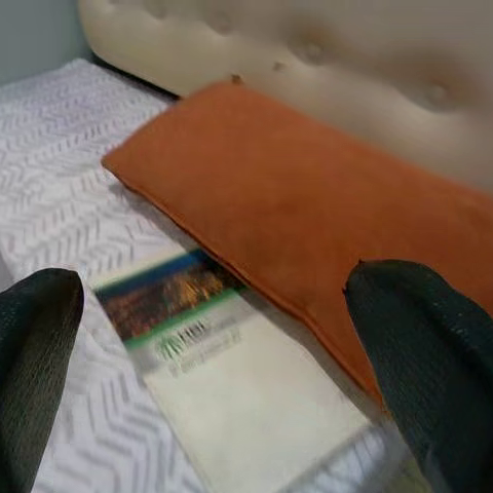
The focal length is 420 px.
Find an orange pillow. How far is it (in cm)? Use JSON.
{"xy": [289, 199], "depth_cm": 42.0}
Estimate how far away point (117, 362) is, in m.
0.412
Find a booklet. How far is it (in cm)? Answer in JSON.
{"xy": [254, 408], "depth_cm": 37.8}
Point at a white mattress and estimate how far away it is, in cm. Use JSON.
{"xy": [28, 141], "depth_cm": 74.2}
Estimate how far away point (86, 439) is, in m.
0.360
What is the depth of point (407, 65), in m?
0.437
